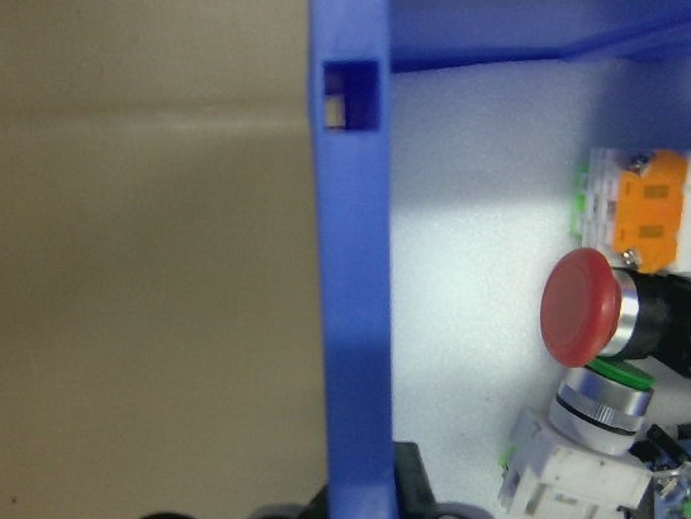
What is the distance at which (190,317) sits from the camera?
0.917 feet

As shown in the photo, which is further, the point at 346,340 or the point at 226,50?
the point at 226,50

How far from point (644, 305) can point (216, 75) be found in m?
0.193

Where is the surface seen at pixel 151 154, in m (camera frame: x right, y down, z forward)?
(-0.088, -0.048, 0.264)

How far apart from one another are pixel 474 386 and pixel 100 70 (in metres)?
0.206

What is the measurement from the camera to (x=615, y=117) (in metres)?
0.197

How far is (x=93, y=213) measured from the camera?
0.268 metres

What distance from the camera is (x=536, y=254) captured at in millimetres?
204

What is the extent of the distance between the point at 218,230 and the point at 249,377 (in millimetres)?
74

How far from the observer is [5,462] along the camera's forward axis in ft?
0.962

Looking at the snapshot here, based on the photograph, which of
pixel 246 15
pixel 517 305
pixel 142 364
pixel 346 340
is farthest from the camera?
pixel 142 364

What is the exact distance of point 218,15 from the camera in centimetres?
25.5

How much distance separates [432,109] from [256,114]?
3.84 inches

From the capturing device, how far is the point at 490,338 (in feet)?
0.689

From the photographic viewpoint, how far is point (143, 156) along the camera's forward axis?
264mm

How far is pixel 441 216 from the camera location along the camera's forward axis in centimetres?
20.2

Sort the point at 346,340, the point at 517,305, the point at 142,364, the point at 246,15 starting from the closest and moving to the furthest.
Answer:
the point at 346,340
the point at 517,305
the point at 246,15
the point at 142,364

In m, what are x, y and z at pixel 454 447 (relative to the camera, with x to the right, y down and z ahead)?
(0.041, 0.070, 0.219)

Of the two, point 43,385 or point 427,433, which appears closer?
point 427,433

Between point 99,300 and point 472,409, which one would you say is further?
point 99,300

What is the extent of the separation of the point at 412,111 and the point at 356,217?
4.60 inches

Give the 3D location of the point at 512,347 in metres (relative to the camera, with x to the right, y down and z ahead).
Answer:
(0.060, 0.031, 0.210)

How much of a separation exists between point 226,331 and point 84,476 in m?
0.108
